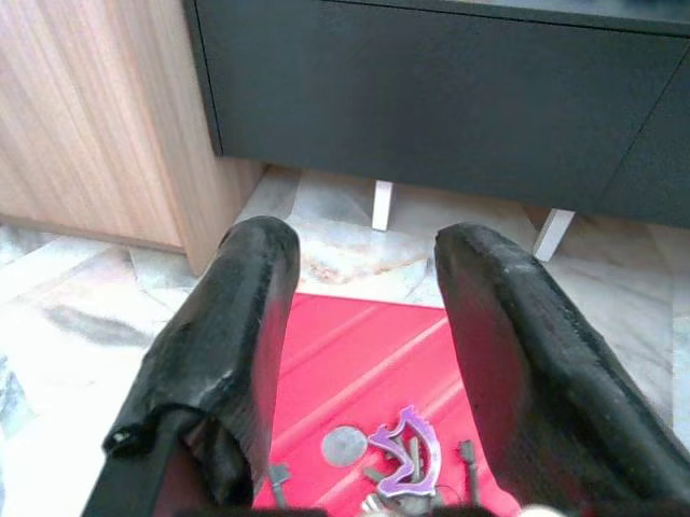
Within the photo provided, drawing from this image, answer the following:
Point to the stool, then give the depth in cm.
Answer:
(356, 354), 35.1 cm

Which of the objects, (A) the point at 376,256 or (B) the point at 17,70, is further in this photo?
(A) the point at 376,256

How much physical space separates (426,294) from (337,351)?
67.5 centimetres

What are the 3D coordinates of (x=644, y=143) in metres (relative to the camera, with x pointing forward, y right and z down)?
(0.735, 0.509, -0.180)

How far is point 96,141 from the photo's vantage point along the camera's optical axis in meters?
0.78

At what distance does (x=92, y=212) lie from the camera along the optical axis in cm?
92.2

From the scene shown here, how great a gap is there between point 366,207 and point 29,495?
2.988 ft

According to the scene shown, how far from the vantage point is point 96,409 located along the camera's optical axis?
0.78 metres

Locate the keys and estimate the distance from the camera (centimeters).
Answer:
(417, 461), 28.3 centimeters

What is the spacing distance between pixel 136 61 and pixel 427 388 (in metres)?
0.65

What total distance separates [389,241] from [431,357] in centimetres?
77.3

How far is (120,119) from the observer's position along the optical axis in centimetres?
73.0

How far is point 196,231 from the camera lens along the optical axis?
3.069 ft

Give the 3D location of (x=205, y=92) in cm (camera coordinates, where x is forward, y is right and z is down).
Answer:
(85.0, -26.8, -30.9)

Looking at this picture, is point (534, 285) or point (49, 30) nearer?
point (534, 285)

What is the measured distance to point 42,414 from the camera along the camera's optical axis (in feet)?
2.53

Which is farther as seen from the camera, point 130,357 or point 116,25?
point 130,357

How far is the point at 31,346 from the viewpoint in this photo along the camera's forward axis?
86.2 cm

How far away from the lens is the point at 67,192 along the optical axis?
89.3 cm
